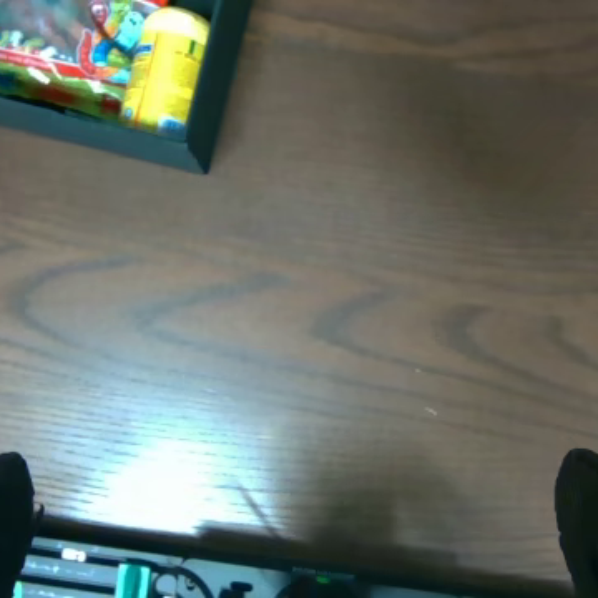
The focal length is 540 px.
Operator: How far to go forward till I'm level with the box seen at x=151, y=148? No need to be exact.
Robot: Estimated 312 mm.
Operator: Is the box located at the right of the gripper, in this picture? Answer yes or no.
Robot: no
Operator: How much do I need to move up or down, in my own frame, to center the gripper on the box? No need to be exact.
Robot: 9 mm up relative to the gripper axis.
